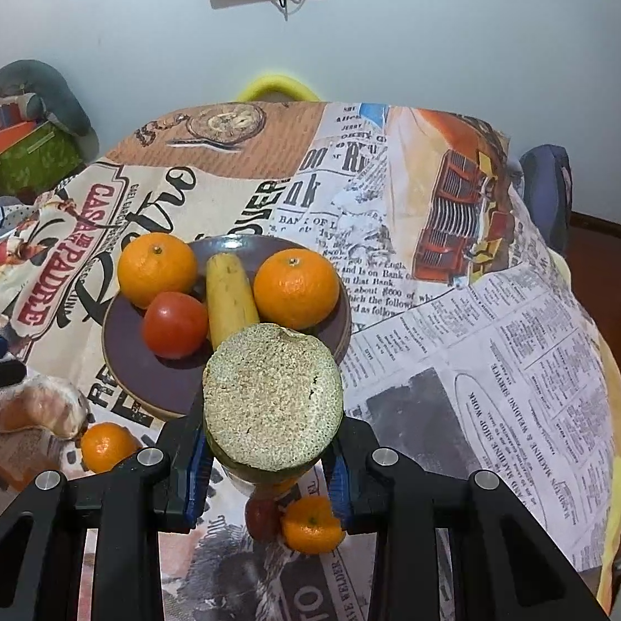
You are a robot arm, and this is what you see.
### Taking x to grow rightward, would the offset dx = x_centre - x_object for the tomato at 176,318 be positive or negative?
Positive.

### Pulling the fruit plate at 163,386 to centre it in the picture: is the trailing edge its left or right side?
Left.

